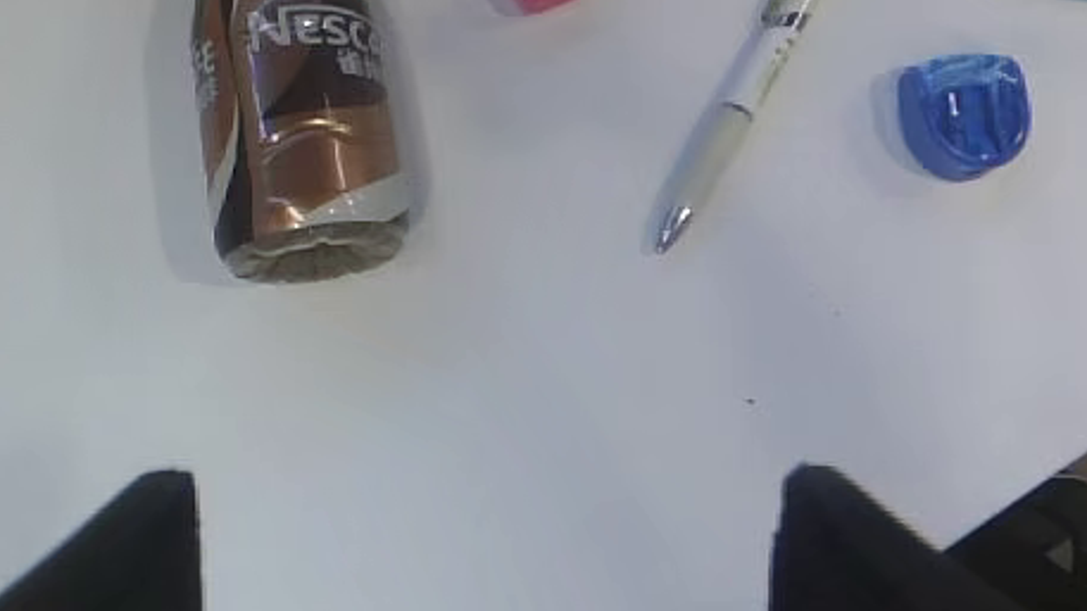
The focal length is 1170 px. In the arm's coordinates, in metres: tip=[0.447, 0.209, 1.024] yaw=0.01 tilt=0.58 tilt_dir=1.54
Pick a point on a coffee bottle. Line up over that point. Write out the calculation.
Coffee bottle: at (300, 141)
Spot straight below the gripper: (455, 512)
Offset right in the picture ≈ -0.046 m
Offset up in the picture ≈ 0.103 m
Picture right, in the arm's axes = (cos(yaw), sin(yaw)) = (cos(0.01), sin(0.01)) = (1.000, 0.010)
Picture up, in the arm's axes = (-sin(yaw), cos(yaw)) = (-0.010, 1.000)
Move = offset right × picture right + offset up × picture up = -0.046 × (1.000, 0.010) + 0.103 × (-0.010, 1.000) = (-0.047, 0.103) m
Goal = tip + move = (0.447, 0.209) + (-0.047, 0.103) = (0.400, 0.312) m
Length of the move = √((-0.047)² + 0.103²) = 0.113 m
Lined up already (within 0.02 m)? 0.113 ≥ 0.02, so no
